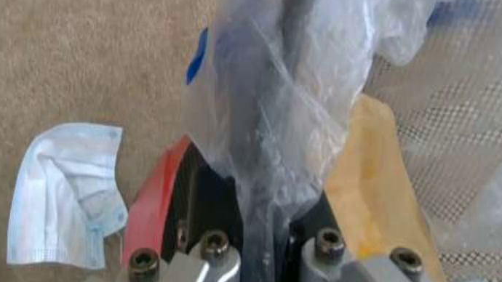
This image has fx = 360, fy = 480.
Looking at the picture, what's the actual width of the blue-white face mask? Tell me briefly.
roughly 102 millimeters
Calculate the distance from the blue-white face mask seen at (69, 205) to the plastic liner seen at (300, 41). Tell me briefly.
Close to 306 millimeters.
